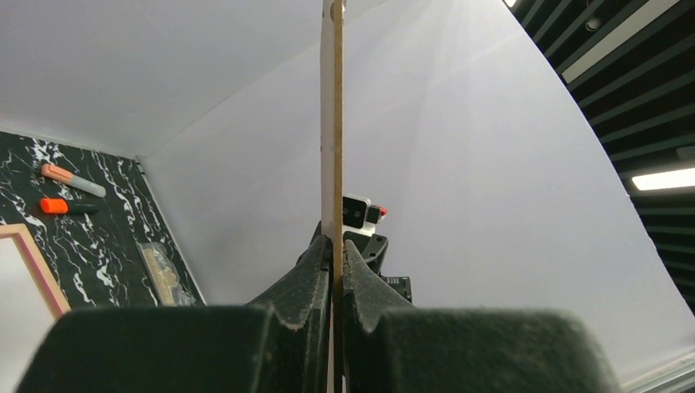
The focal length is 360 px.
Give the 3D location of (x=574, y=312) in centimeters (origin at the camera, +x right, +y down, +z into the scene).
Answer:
(49.7, 23.9, 74.5)

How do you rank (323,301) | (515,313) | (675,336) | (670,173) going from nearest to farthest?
(515,313) → (323,301) → (675,336) → (670,173)

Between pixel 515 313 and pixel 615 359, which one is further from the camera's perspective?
pixel 615 359

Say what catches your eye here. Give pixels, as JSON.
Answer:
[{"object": "small clear bag", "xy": [161, 270]}]

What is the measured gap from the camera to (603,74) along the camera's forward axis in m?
2.59

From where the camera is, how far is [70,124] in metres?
0.69

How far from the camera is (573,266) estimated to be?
2.453 ft

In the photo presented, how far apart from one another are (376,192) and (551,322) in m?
0.80

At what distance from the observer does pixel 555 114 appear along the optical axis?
76.3 centimetres

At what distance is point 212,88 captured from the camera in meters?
0.84

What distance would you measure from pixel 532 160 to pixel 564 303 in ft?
1.02

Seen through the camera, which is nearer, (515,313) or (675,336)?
(515,313)

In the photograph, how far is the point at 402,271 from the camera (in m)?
0.81

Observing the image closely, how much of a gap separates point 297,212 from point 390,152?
270mm

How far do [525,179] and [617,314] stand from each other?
0.34 m

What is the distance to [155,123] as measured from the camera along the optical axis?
2.754 ft

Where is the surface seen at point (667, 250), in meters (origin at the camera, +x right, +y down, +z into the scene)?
(2.623, 0.410, 2.811)

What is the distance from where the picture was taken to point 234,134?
914mm
